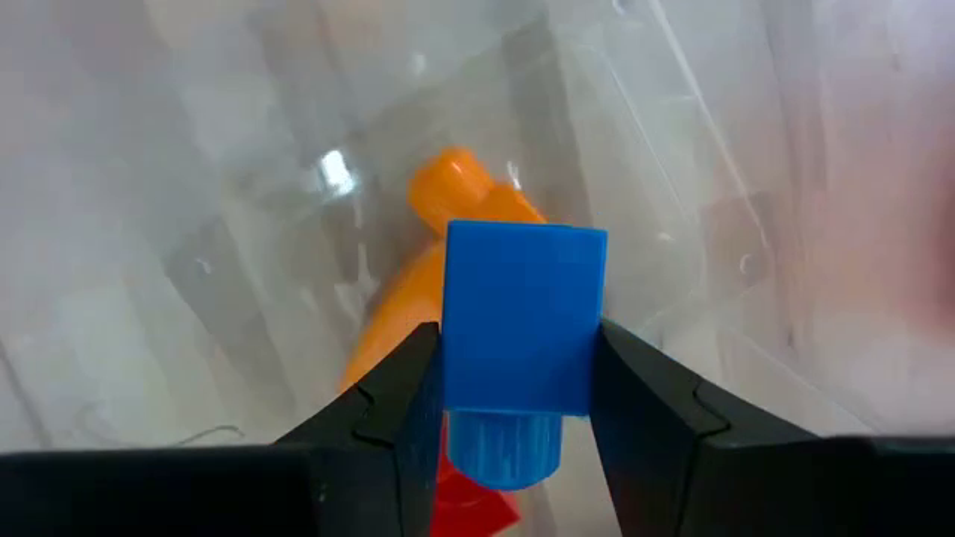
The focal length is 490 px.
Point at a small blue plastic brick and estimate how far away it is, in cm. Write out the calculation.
Pixel: (523, 267)
Edge pixels: (511, 488), (527, 224)
Size in the image = √((527 - 511)² + (488 - 224)²) = 264 px
Actual size ≈ 5.5 cm
Distance from the camera = focal length × actual size / size in the image = 490 × 5.5 / 264 = 10.2 cm
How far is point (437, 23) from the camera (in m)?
0.169
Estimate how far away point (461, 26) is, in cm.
17.0
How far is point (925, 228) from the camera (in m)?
0.207
